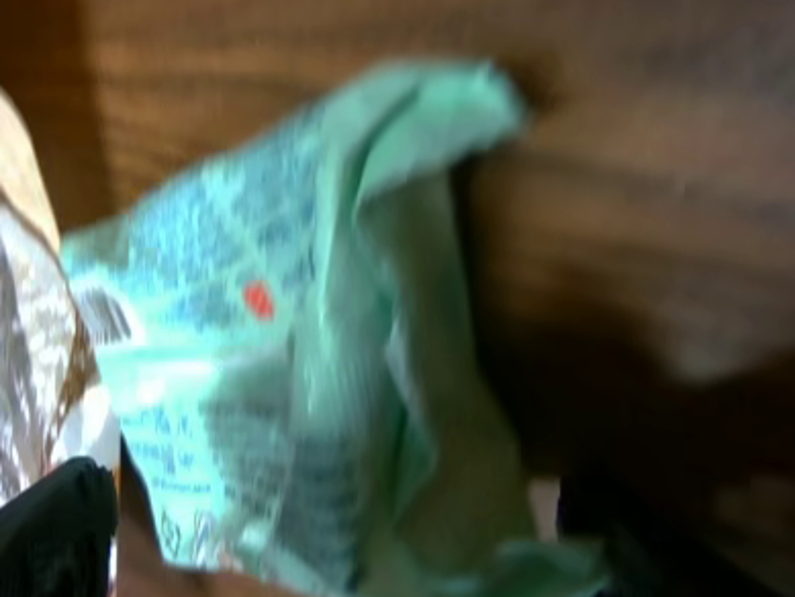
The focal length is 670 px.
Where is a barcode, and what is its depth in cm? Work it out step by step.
Position in the image: (101, 309)
Edges: (94, 288), (112, 343)
Apparent span = sqrt((112 - 94)**2 + (343 - 288)**2) = 58 px
True span ~ 1.2 cm
Depth = focal length * true span / apparent span = 670 * 1.2 / 58 = 13.9 cm
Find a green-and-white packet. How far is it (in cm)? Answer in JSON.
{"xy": [268, 287], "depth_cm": 10.4}
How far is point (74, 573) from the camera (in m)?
0.082
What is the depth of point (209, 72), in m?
0.125
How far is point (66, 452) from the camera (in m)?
0.165
